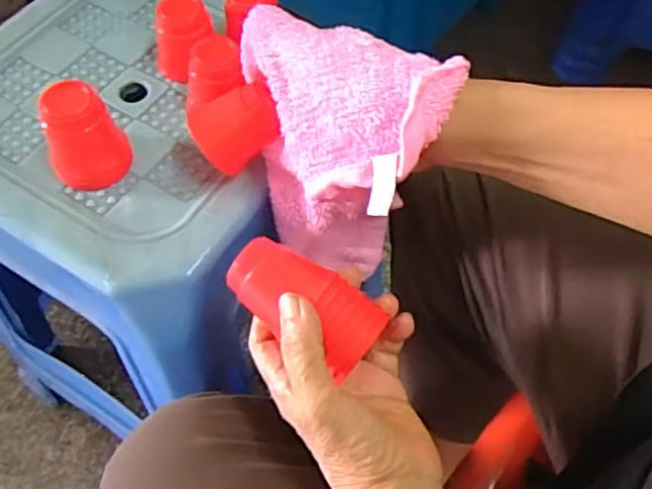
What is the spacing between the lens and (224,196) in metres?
0.43

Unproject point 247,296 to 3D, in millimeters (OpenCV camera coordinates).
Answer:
(-44, 29, 361)

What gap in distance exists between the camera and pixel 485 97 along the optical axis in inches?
12.82

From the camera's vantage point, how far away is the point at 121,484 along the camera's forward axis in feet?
1.18

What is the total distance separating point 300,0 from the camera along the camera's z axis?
3.768 feet

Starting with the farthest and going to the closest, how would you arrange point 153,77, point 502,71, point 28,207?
1. point 502,71
2. point 153,77
3. point 28,207

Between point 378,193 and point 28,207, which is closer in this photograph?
point 378,193

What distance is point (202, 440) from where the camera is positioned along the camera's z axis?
0.36 meters

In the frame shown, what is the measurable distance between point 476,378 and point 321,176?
0.26m

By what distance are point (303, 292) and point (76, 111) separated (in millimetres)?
187

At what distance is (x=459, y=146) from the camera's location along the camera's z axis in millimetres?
339

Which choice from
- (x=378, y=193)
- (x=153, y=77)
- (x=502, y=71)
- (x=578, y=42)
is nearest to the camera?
(x=378, y=193)

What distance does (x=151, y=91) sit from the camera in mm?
490

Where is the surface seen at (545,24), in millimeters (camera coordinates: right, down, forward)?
(437, -439, 1279)

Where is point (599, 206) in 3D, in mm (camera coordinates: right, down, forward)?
(143, -20, 336)

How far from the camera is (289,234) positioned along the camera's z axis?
451mm

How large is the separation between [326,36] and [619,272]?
0.771 feet

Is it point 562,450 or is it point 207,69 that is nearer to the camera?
point 562,450

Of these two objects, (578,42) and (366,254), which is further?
(578,42)

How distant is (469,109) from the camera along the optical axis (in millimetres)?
325

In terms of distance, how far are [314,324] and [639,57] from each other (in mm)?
1072

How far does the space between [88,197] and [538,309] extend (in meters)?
0.31

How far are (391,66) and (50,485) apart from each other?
0.74 m
